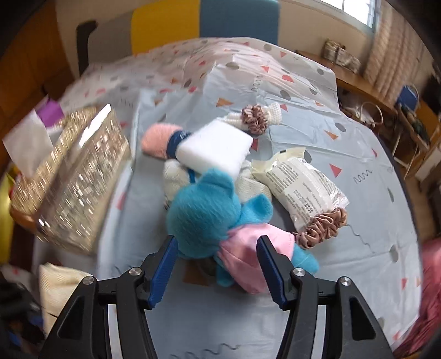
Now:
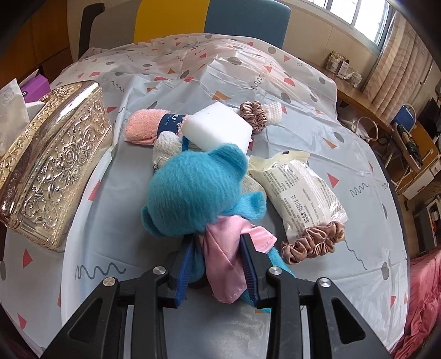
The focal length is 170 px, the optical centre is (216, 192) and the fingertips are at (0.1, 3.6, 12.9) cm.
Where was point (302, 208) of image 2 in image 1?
[305, 200]
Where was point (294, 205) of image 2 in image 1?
[298, 199]
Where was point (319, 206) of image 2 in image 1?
[320, 196]
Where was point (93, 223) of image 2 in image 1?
[122, 228]
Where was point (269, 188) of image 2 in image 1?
[272, 187]
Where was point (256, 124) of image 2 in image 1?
[258, 127]
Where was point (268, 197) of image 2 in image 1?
[273, 194]
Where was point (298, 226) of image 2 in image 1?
[304, 217]
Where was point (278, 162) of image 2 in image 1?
[278, 162]
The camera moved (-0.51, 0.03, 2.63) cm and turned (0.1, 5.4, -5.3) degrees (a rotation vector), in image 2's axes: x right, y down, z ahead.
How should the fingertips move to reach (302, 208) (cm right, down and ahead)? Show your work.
Match in image 1: (305, 200)
Lens distortion: large, but it has little effect on this depth
Corrected for the turn = (305, 200) rotated by (-0.1, -5.4, 5.3) degrees = (284, 207)
Shift in x = 284 - 302 = -18 px
Pixels from centre = 284 - 216 = 68 px
Depth = (focal length * move right - pixels from centre * move ahead) / shift = (170 * (-0.51) - 68 * 2.63) / (-18) = (-86.7 - 178.84) / (-18) = -265.54 / (-18) = 14.8 cm
Right of the camera ~ 8.3 cm
Down from the camera ~ 1.5 cm
Offset = (right, down, depth) - fingertips = (8.3, 1.5, 14.8) - (0.1, 3.6, 12.9) = (8.2, -2.1, 1.9) cm
Between the fingers? no
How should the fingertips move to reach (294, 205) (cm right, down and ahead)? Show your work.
Match in image 1: (298, 199)
Lens distortion: small
Corrected for the turn = (298, 199) rotated by (-0.1, -5.4, 5.3) degrees = (278, 206)
Shift in x = 278 - 294 = -16 px
Pixels from centre = 278 - 216 = 62 px
Depth = (focal length * move right - pixels from centre * move ahead) / shift = (170 * (-0.51) - 62 * 2.63) / (-16) = (-86.7 - 163.06) / (-16) = -249.76 / (-16) = 15.6 cm
Right of the camera ~ 7.8 cm
Down from the camera ~ 1.3 cm
Offset = (right, down, depth) - fingertips = (7.8, 1.3, 15.6) - (0.1, 3.6, 12.9) = (7.7, -2.3, 2.7) cm
Between the fingers? no
